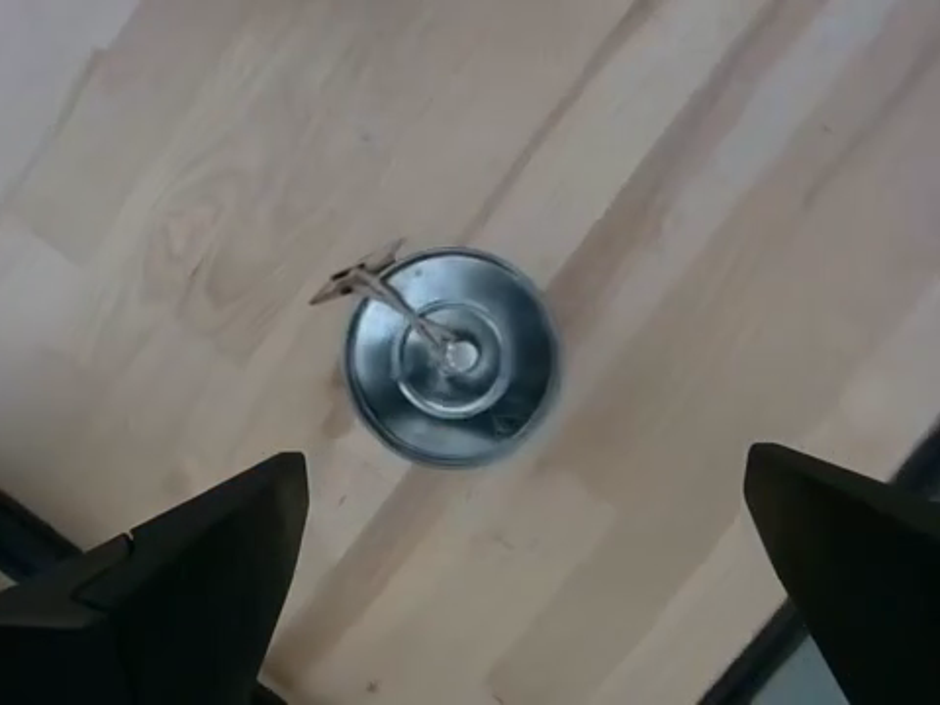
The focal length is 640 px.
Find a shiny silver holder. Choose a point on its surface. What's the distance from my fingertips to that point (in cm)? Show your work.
Where the fingertips would meet: at (522, 470), depth ≈ 11.0 cm
Shiny silver holder: at (451, 341), depth ≈ 21.9 cm
Forward = object depth − fingertip depth = 21.9 − 11.0 = 10.9 cm
Right of the fingertips ≈ -1.4 cm
Down from the fingertips ≈ -2.5 cm
Straight-line distance = √(forward² + right² + down²) = √(10.9² + (-1.4)² + (-2.5)²) = 11.3 cm
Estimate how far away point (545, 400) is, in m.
0.220
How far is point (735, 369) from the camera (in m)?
0.303
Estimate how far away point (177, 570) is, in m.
0.069
